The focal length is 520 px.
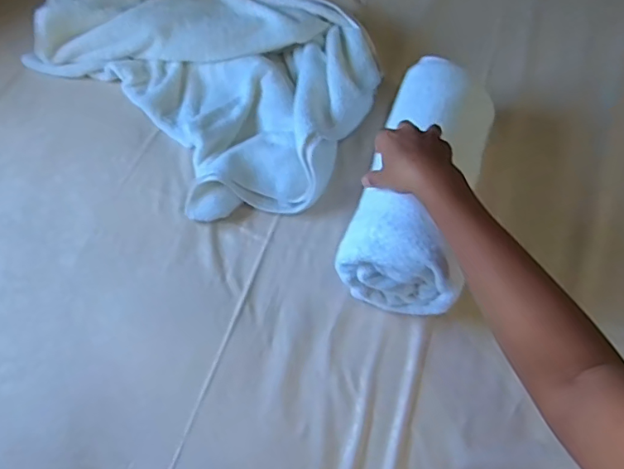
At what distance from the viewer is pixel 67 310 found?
62.0 centimetres

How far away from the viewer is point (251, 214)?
0.698 meters

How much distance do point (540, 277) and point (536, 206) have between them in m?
0.305

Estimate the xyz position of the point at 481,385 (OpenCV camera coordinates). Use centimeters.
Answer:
(18.4, 16.4, 58.6)

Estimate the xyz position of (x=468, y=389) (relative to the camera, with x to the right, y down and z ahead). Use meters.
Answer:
(0.169, 0.167, 0.584)

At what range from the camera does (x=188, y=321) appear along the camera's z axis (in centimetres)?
62.2

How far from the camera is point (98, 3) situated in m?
0.792

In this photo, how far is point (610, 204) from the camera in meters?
0.692

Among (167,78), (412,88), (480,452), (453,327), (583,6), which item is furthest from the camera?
(583,6)

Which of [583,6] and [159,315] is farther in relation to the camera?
[583,6]

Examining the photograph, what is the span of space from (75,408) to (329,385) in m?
0.280

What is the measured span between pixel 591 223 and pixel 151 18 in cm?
69.5

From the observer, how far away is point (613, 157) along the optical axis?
721mm

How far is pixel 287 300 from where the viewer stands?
634 millimetres

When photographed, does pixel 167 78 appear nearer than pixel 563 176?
No

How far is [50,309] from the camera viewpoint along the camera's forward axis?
61.9 cm

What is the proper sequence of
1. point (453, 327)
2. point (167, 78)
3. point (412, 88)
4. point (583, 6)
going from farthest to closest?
point (583, 6)
point (167, 78)
point (412, 88)
point (453, 327)

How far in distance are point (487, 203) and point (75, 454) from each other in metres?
0.587

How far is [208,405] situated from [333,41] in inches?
21.88

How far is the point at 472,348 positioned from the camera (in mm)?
606

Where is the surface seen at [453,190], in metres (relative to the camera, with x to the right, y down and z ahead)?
(0.129, -0.040, 0.484)

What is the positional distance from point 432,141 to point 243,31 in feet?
1.365

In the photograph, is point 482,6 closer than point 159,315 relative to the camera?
No
